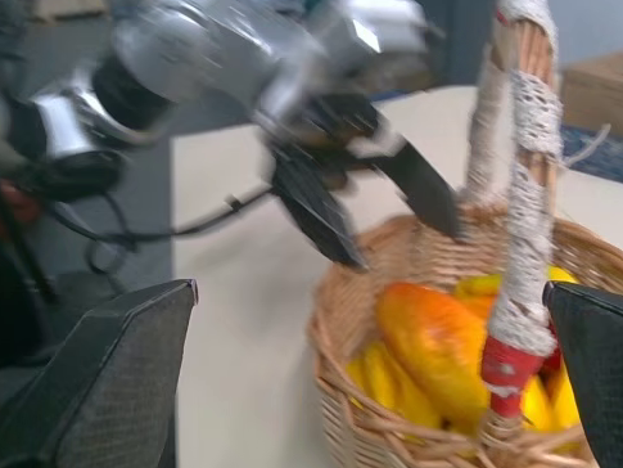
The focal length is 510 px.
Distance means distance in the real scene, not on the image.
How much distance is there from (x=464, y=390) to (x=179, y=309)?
19.1 centimetres

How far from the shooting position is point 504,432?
18.3 centimetres

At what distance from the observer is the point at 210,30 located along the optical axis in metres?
0.294

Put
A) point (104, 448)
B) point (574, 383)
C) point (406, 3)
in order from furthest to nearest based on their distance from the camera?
point (406, 3), point (574, 383), point (104, 448)

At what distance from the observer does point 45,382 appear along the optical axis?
0.062m

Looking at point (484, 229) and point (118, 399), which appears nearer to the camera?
point (118, 399)

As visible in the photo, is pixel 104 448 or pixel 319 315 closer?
pixel 104 448

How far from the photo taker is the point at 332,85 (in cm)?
26.2

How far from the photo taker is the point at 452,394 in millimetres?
247

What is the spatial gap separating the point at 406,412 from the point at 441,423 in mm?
18

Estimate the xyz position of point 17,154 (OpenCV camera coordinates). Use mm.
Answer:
(-195, -52, 345)

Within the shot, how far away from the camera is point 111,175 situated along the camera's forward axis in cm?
38.4

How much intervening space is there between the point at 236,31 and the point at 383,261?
16.9 centimetres

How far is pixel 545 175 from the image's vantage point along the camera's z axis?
164mm

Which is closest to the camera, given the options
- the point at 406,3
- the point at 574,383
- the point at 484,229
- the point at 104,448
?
the point at 104,448

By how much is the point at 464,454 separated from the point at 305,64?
0.198m

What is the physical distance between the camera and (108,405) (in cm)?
6.4

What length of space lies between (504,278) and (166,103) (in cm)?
25.8

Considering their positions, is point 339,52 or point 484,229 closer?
point 339,52

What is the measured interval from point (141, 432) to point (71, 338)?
0.017 metres

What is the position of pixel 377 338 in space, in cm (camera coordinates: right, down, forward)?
(4.5, 7.2, 34.6)

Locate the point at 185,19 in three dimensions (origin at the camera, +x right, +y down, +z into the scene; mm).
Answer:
(-70, -120, 292)

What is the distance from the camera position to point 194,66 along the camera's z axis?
30.6cm
